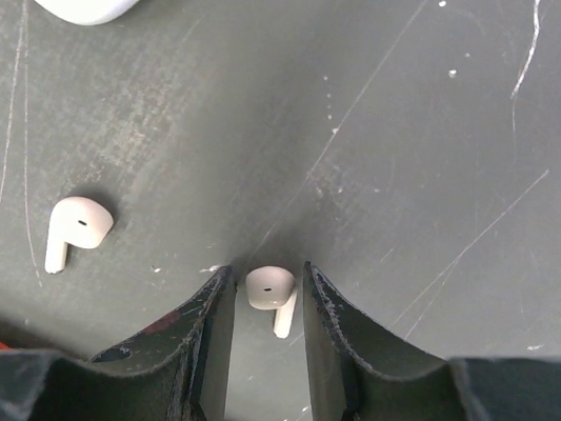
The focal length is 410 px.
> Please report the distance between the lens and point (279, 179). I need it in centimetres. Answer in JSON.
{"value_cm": 14.2}
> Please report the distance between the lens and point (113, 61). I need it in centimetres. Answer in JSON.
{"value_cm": 12.4}
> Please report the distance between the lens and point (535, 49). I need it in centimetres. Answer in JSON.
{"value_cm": 13.6}
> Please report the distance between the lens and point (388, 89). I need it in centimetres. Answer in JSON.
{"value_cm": 13.5}
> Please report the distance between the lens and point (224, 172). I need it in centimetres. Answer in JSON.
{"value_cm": 13.9}
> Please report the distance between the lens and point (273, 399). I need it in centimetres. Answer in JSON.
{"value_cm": 17.3}
